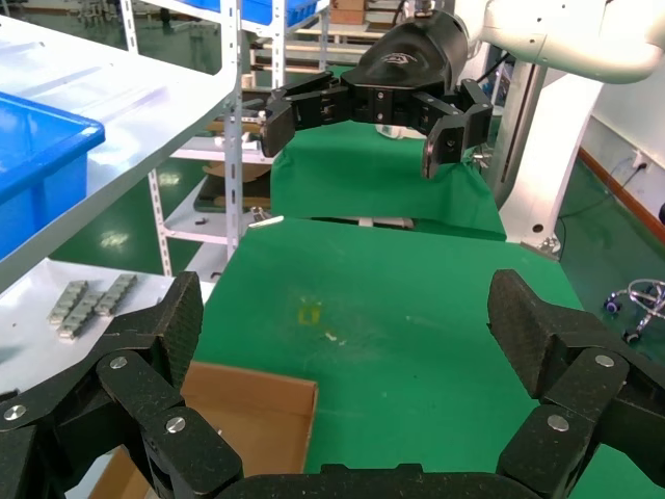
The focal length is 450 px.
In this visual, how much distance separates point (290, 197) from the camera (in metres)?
1.423

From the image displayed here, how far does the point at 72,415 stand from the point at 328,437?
45.9cm

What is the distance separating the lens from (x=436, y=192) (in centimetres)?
138.7

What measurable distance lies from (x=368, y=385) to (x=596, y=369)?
1.634 feet

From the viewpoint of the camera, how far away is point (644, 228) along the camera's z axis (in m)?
2.785

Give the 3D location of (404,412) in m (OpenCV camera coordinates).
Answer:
(0.087, 0.197, 0.548)

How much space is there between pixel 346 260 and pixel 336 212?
648 mm

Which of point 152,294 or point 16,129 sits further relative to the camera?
point 152,294

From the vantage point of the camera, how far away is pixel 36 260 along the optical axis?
0.328 meters

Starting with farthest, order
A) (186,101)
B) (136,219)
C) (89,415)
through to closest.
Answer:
(136,219), (186,101), (89,415)

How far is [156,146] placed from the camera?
0.478m

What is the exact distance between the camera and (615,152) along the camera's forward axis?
314.0 cm

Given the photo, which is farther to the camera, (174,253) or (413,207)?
(174,253)

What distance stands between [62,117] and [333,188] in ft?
3.487

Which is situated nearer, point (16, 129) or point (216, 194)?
point (16, 129)

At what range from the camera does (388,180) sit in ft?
4.516

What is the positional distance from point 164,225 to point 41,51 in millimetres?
995

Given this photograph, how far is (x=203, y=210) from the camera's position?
176.3cm

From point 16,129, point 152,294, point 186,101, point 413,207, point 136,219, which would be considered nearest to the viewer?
point 16,129

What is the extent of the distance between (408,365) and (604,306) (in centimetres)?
190.3

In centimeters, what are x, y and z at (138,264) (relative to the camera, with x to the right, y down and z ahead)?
(-89.4, 6.9, 204.1)

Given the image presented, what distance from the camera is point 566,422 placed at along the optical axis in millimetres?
87

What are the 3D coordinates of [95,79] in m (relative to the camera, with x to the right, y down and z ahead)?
(-0.342, -0.245, 0.635)
